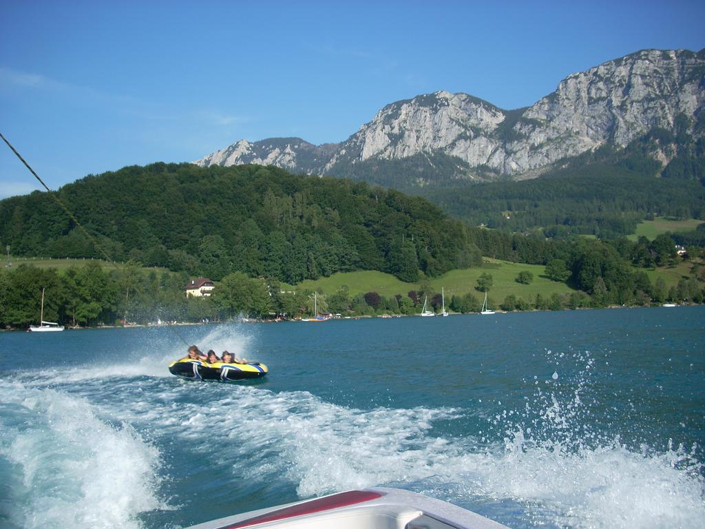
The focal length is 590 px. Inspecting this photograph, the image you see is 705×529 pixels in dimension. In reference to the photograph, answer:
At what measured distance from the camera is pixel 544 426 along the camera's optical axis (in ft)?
54.1

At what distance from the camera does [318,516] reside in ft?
17.5

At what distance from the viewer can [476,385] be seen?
24.4m

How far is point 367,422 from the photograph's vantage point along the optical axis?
17.4 metres

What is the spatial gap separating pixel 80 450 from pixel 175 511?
413 centimetres

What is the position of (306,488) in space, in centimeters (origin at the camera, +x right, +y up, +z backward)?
(-91, -439, -1156)

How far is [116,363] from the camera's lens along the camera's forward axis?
130 ft

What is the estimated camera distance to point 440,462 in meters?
12.8

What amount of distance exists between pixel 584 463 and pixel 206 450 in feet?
29.7

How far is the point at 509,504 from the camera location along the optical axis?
9.91 meters

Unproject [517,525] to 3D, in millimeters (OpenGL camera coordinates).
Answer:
(2507, -3963, -8938)

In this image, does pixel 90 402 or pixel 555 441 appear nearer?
pixel 555 441

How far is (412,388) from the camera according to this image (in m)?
24.3

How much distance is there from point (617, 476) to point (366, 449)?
18.3ft

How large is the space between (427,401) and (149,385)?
48.4ft

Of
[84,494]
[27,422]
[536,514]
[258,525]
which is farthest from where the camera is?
[27,422]

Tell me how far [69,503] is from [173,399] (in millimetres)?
13503

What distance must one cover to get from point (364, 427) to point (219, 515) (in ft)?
22.2

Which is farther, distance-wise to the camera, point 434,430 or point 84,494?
point 434,430

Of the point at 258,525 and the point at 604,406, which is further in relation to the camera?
the point at 604,406

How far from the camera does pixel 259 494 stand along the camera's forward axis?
11.6 meters

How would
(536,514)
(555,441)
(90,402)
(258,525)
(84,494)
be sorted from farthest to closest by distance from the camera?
(90,402), (555,441), (84,494), (536,514), (258,525)

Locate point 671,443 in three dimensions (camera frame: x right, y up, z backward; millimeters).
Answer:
(7775, -4353, -14320)
